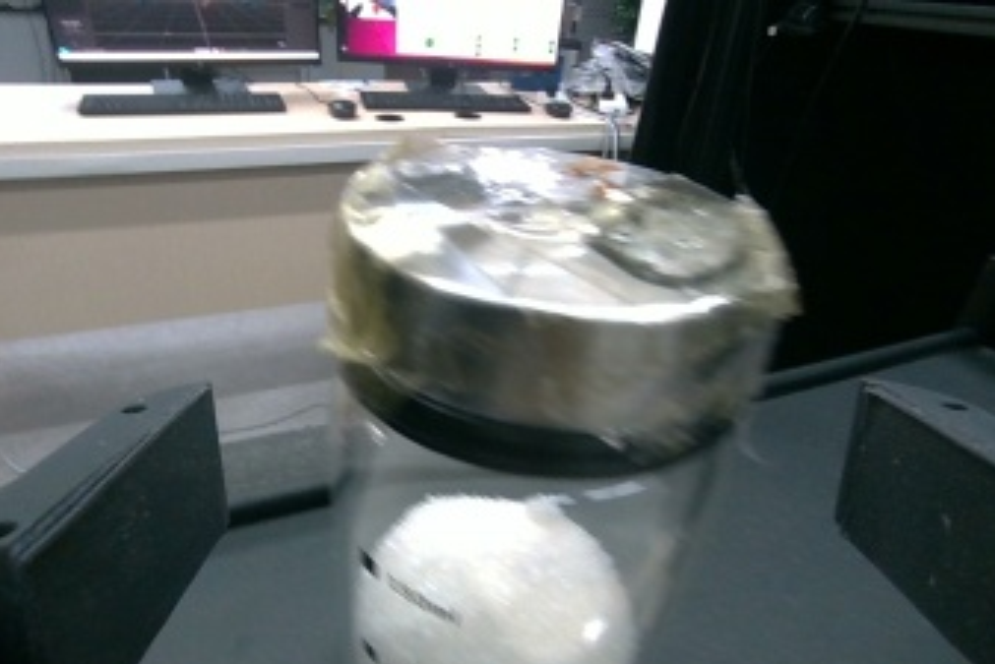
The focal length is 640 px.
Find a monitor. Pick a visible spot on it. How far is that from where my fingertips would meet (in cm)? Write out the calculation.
Where the fingertips would meet: pixel (532, 397), depth ≈ 11.4 cm
Monitor: pixel (444, 36), depth ≈ 176.6 cm
Ahead = object depth - fingertip depth = 176.6 - 11.4 = 165.2 cm
Right of the fingertips ≈ -10.3 cm
Down from the fingertips ≈ -88.7 cm
Total distance = sqrt(ahead^2 + right^2 + down^2) = sqrt(165.2^2 + (-10.3)^2 + (-88.7)^2) = 187.8 cm
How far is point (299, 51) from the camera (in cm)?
172.7
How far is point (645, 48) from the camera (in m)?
1.97
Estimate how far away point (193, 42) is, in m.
1.69
